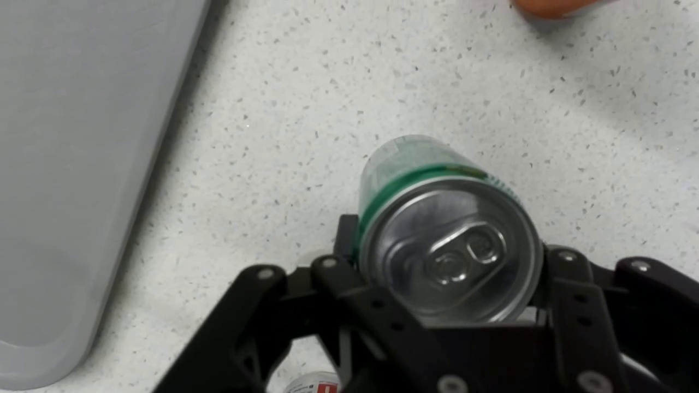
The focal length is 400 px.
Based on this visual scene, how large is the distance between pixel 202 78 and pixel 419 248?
0.15m

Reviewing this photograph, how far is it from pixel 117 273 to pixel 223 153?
10.3 centimetres

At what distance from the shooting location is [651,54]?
0.645ft

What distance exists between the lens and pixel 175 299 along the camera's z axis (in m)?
0.24

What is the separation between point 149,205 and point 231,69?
0.302 ft

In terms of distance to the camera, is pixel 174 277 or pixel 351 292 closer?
pixel 351 292

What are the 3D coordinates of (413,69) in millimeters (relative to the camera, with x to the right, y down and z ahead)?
(31, -63, 204)

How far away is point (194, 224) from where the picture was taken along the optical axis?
0.23 metres

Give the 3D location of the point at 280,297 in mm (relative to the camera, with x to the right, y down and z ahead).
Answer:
(-21, 30, 114)

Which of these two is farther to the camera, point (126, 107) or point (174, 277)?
point (174, 277)

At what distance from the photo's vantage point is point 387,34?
201mm

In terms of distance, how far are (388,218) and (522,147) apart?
0.12 meters

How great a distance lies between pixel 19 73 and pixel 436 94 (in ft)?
0.72

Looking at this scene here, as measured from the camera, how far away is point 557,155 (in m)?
0.21

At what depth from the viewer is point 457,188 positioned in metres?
0.13

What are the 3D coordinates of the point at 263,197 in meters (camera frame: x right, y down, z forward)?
(-0.051, 0.003, 0.226)

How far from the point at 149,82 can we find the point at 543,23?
203 millimetres

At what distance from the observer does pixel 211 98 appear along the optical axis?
21.3cm

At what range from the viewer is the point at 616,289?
0.12 meters

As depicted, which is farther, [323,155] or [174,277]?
[174,277]

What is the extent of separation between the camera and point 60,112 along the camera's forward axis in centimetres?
21.6

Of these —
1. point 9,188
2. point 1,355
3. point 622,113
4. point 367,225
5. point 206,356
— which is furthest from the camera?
point 1,355

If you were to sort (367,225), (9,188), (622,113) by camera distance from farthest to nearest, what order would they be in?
(9,188) → (622,113) → (367,225)
